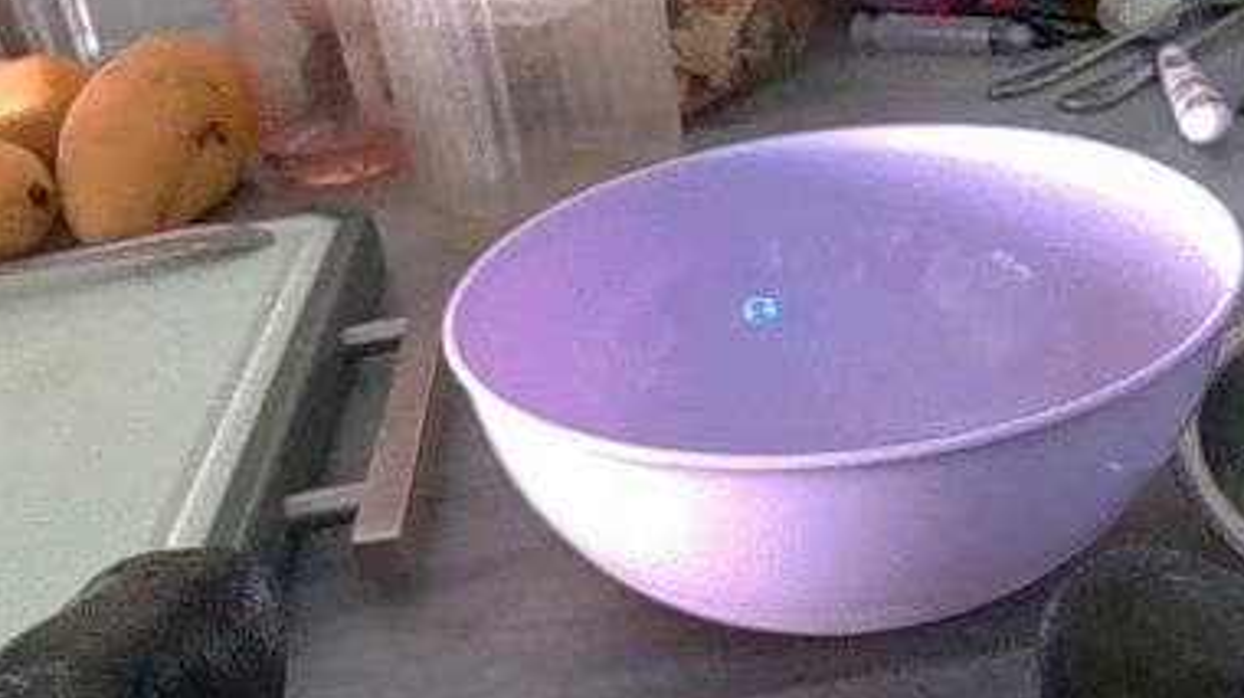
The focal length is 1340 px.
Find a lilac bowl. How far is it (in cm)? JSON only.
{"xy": [829, 378], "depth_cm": 28.3}
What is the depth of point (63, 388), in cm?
35.9
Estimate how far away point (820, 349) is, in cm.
28.6
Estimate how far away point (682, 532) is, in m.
0.21
